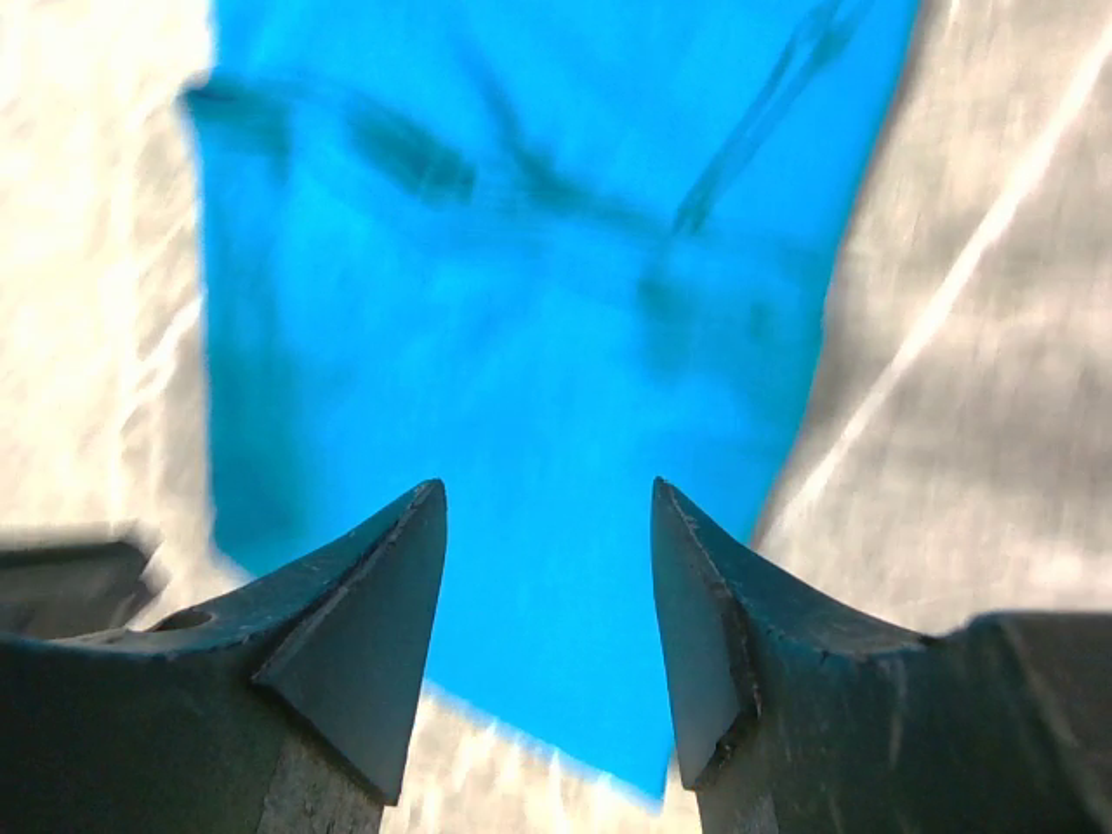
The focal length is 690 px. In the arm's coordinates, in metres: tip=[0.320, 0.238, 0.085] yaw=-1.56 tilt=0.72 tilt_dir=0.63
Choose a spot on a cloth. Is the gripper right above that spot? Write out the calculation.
Cloth: at (523, 238)
Spot straight below the gripper: (656, 413)
Offset right in the image ≈ -0.043 m
Offset up in the image ≈ 0.049 m
Image right, in the arm's axes = (cos(yaw), sin(yaw)) = (cos(-1.56), sin(-1.56)) = (0.011, -1.000)
Image up, in the arm's axes = (-sin(yaw), cos(yaw)) = (1.000, 0.011)
Move = offset right · image right + offset up · image up = -0.043 · (0.011, -1.000) + 0.049 · (1.000, 0.011) = (0.049, 0.044) m
Goal = tip + move = (0.320, 0.238) + (0.049, 0.044) = (0.369, 0.282) m
Length of the move = √(0.049² + 0.044²) = 0.066 m
Lined up (within 0.02 m)? 0.066 ≥ 0.02, so no
